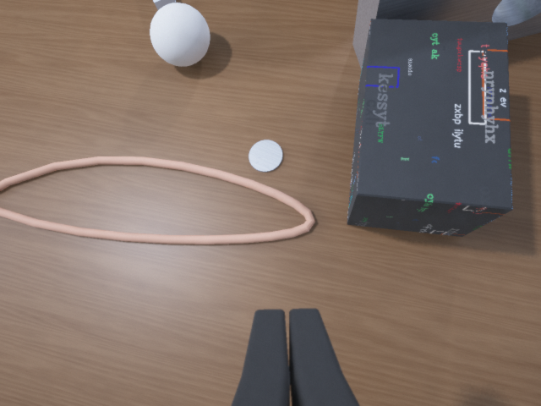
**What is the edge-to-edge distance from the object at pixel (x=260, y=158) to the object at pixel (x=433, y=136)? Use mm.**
48

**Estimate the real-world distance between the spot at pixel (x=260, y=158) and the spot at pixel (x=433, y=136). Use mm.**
118

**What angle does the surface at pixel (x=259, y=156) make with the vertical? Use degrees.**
90

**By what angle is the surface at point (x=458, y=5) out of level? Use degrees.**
90

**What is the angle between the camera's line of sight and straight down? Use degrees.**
17

